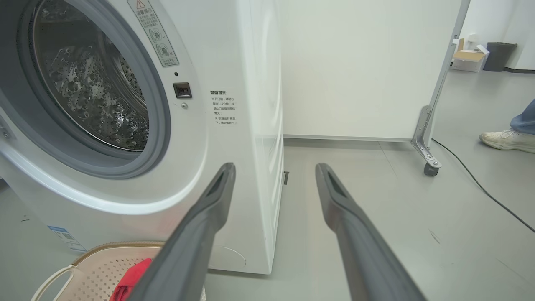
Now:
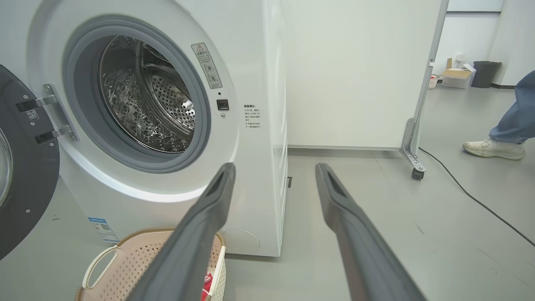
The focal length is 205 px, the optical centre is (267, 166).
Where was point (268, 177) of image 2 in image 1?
[251, 188]
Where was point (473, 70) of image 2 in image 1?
[486, 52]
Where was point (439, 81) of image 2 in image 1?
[451, 63]
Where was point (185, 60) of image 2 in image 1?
[124, 25]
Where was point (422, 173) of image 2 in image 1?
[436, 169]
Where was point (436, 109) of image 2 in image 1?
[447, 94]
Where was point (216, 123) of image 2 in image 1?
[177, 116]
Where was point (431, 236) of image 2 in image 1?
[447, 247]
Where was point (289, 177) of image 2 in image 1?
[285, 172]
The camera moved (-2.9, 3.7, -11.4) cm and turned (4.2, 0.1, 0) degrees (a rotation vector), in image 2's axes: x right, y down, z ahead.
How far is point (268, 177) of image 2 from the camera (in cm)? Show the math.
In image 1: (251, 188)
Lens distortion: small
Corrected for the turn = (251, 188) rotated by (-4.2, -0.1, 0) degrees = (250, 203)
Shift in y = 203 − 177 = 26 px
Pixels from centre = 203 − 166 = 37 px
Depth = (focal length × move down − pixels from centre × move ahead) ÷ shift = (205 × 3.7 − 37 × (-11.4)) ÷ 26 = (758.5 − (-421.8)) ÷ 26 = 1180.3 ÷ 26 = 45.4 cm
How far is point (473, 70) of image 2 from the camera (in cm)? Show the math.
In image 1: (486, 52)
Lens distortion: too large to triangulate
Estimated depth ≈ 242.8 cm
